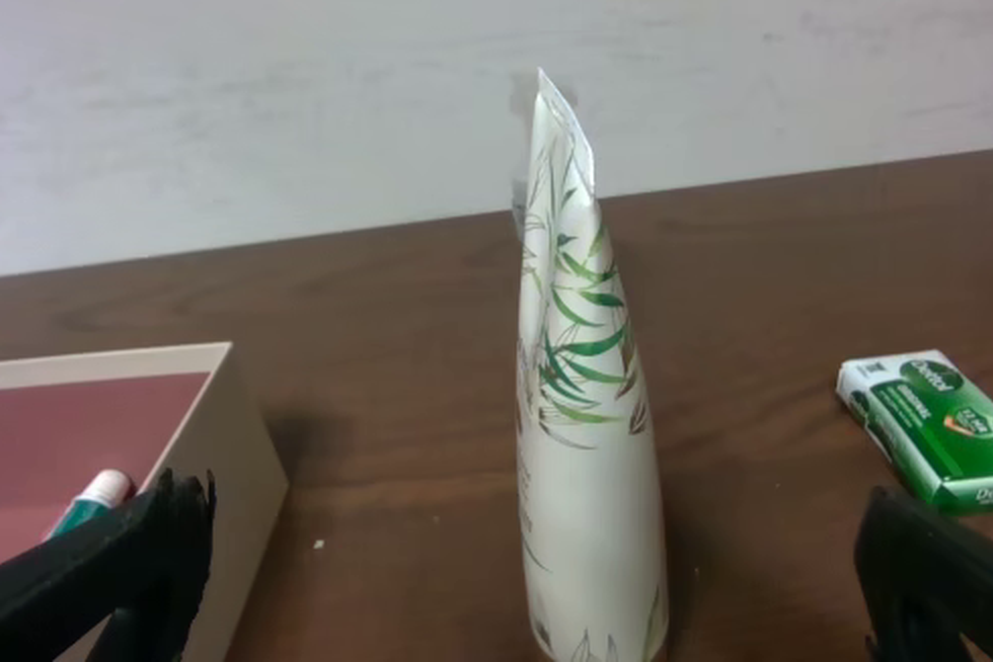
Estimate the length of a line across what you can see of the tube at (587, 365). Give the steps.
True size ~ 3.4 cm
Opposite edges: (516, 372), (639, 361)
Apparent size = sqrt((639 - 516)**2 + (372 - 361)**2) = 123 px
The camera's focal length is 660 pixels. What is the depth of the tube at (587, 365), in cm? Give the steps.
Distance = focal length * true size / apparent size = 660 * 3.4 / 123 = 18.2 cm
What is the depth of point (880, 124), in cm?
59.3
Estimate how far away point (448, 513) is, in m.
0.31
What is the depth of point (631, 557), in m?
0.19
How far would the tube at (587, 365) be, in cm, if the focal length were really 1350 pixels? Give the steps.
Distance = focal length * true size / apparent size = 1350 * 3.4 / 123 = 37.3 cm
